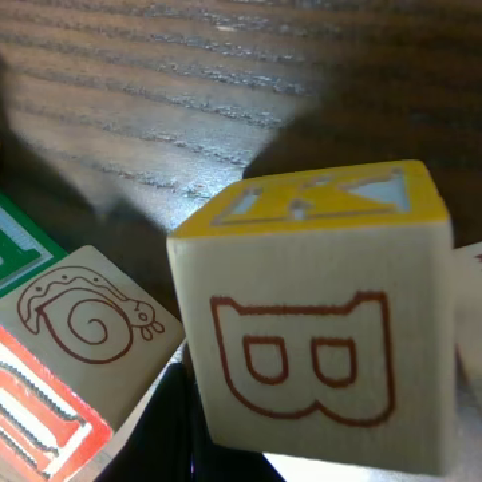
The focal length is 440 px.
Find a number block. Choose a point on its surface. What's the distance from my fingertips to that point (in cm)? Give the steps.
Where the fingertips would meet: pixel (182, 398), depth ≈ 9.5 cm
Number block: pixel (311, 260), depth ≈ 4.4 cm
Forward = object depth - fingertip depth = 4.4 - 9.5 = -5.1 cm
Right of the fingertips ≈ 1.3 cm
Down from the fingertips ≈ -3.3 cm
Total distance = sqrt(forward^2 + right^2 + down^2) = sqrt((-5.1)^2 + 1.3^2 + (-3.3)^2) = 6.2 cm
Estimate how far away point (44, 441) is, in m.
0.076
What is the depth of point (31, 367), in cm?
7.1
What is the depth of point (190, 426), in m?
0.070
